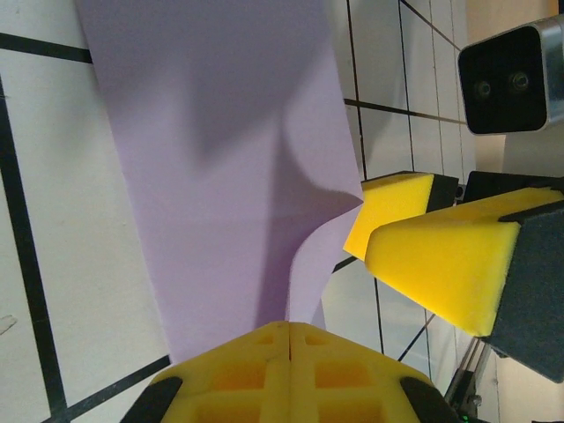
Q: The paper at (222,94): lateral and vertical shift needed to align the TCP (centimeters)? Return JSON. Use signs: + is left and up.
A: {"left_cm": 2.4, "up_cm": 5.4}
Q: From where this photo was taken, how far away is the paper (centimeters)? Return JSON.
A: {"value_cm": 13.1}
